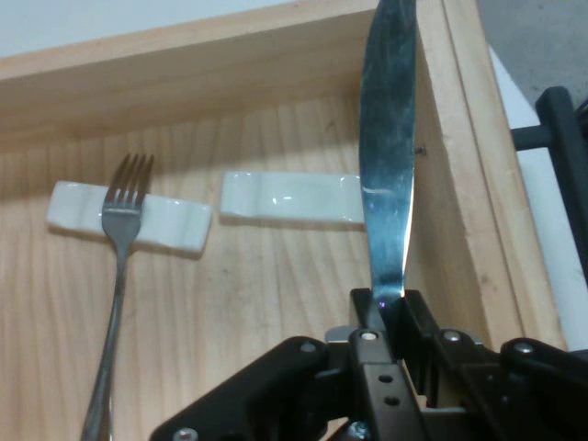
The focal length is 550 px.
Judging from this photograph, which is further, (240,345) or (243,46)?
(240,345)

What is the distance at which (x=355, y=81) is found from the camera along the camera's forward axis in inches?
14.94

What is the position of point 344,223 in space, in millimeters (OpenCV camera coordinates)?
(33, 2, 365)

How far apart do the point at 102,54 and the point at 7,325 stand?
0.643ft

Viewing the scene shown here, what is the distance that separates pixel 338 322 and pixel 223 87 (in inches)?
6.66

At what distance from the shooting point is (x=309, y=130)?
0.390m

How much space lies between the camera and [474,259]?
0.922 ft

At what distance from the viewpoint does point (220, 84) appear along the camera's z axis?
35.9 cm

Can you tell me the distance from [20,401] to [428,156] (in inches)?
11.89

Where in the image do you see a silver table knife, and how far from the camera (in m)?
[385,165], 0.181 m

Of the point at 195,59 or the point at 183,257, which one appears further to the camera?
the point at 183,257

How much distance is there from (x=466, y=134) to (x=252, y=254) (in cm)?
15.9

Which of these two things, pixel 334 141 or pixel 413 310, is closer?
pixel 413 310

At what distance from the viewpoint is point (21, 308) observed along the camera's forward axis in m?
0.382

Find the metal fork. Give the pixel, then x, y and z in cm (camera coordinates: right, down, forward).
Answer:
(120, 266), at (-11.6, 3.1, 37.4)

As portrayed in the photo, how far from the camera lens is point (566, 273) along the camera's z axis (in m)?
0.348

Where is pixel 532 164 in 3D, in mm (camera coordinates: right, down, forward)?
(158, -37, 372)

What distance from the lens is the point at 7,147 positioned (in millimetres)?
402

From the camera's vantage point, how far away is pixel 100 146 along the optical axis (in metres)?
0.405
